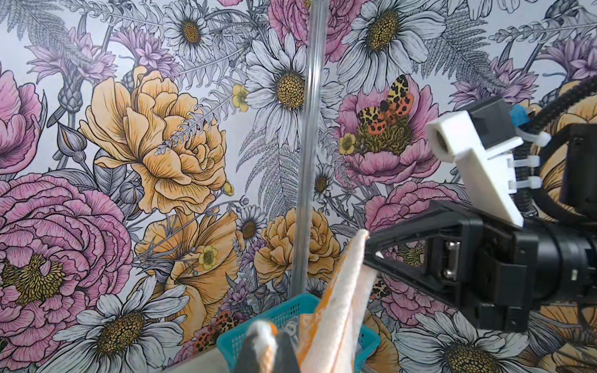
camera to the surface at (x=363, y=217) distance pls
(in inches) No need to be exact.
34 inches
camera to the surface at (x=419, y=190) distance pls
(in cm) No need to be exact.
76 centimeters
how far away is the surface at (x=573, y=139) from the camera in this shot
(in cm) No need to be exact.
24 centimeters
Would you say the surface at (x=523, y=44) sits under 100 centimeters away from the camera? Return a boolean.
true
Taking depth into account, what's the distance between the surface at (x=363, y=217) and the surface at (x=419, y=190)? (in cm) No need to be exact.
18 centimeters
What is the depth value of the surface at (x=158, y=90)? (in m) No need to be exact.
0.63 meters
